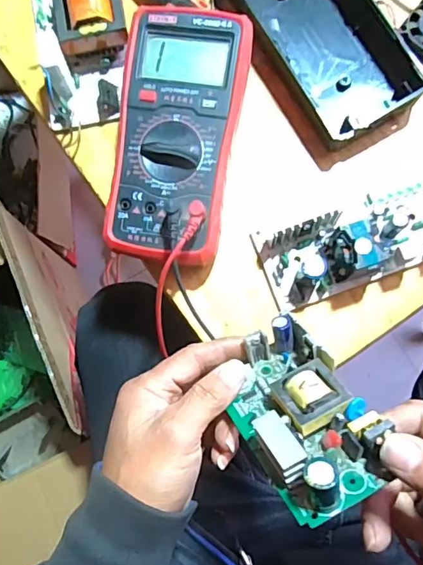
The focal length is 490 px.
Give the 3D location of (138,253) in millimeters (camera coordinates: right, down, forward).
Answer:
(-55, -21, 370)

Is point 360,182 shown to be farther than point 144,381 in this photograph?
Yes

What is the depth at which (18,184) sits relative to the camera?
0.928 meters

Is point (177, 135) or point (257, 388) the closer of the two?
point (257, 388)

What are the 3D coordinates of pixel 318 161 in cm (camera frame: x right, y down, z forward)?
(8.6, -9.6, 41.0)

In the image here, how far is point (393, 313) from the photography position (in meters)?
0.383

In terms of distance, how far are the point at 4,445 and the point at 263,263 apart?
1.955 ft

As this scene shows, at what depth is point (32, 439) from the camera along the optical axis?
75.2 cm

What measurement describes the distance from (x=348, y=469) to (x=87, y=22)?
14.84 inches

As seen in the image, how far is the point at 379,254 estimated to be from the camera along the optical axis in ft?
1.141

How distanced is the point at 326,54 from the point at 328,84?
0.027 m

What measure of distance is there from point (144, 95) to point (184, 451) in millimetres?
257

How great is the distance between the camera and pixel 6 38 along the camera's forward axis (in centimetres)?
44.7

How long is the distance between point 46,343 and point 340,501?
0.419m

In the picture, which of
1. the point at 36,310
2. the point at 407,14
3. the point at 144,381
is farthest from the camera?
the point at 36,310

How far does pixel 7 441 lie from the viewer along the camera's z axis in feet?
2.513

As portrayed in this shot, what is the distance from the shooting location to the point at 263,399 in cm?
31.1

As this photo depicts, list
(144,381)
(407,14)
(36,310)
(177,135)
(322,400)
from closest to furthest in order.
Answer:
(322,400)
(144,381)
(177,135)
(407,14)
(36,310)

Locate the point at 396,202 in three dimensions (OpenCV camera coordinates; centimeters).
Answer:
(14.4, -6.1, 39.5)

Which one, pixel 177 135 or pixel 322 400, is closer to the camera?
pixel 322 400

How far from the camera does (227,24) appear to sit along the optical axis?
1.237 ft

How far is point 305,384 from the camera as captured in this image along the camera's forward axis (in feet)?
0.937

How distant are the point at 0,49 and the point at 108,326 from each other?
25.7 centimetres
